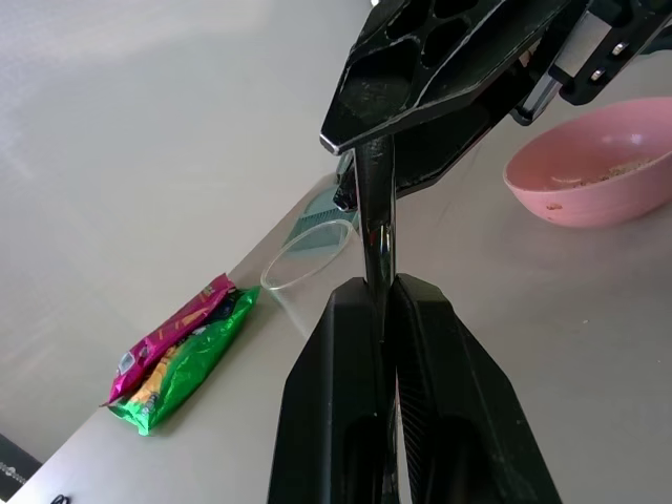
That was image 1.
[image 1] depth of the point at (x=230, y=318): 47.7 cm
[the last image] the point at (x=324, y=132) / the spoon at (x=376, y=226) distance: 2.2 cm
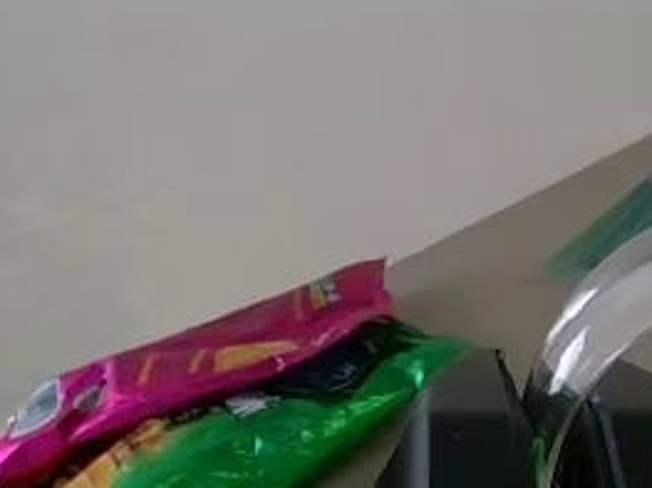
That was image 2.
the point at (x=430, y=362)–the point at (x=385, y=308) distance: 5.3 cm
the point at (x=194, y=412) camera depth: 37.6 cm
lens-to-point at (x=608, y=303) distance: 8.3 cm
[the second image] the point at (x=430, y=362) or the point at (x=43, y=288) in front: The point at (x=430, y=362)
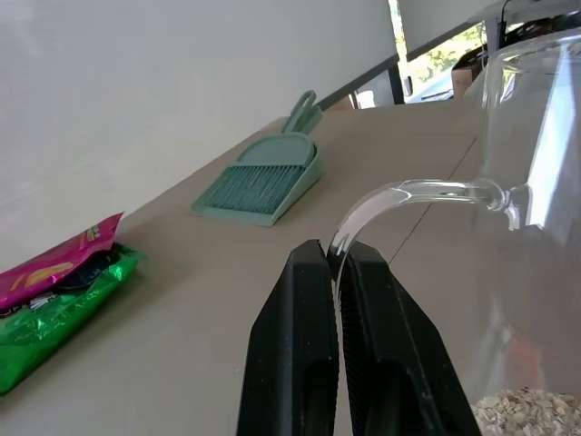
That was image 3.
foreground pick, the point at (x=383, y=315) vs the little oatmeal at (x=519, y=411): The point at (x=383, y=315)
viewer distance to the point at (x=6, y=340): 25.7 cm
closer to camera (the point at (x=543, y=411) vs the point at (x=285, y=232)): The point at (x=543, y=411)
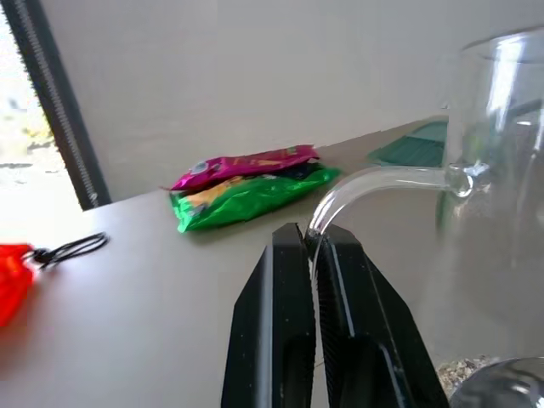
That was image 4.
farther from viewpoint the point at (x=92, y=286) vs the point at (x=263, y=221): The point at (x=263, y=221)
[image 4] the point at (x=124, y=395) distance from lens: 18.4 cm
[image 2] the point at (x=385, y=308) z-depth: 40.8 cm
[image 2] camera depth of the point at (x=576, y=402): 8.0 cm
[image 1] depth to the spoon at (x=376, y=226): 8.7 cm
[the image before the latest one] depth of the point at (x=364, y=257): 7.9 cm
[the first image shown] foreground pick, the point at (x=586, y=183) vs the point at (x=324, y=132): The point at (x=324, y=132)
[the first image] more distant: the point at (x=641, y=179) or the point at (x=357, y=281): The point at (x=641, y=179)
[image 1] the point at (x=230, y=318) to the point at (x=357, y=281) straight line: 41.1 cm
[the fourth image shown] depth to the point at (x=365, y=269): 7.1 cm
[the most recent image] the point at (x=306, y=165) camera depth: 41.6 cm
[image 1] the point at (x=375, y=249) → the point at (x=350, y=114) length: 2.8 cm
